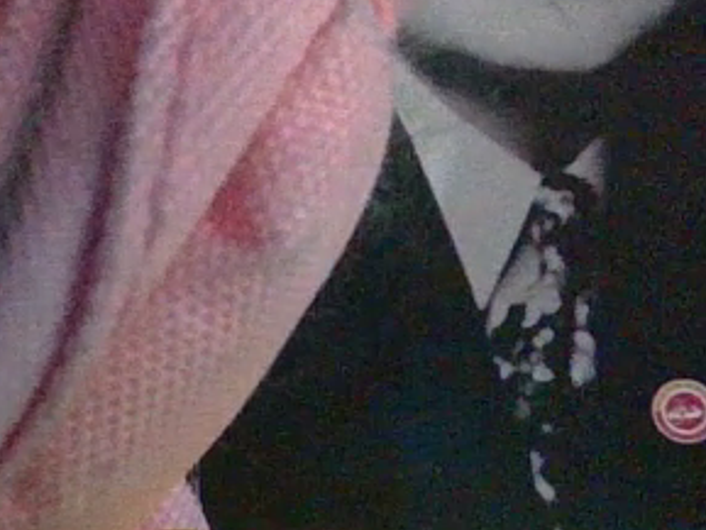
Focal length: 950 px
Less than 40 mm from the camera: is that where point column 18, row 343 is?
no
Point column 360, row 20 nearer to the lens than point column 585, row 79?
yes
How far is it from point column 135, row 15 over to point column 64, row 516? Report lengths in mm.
about 44 mm
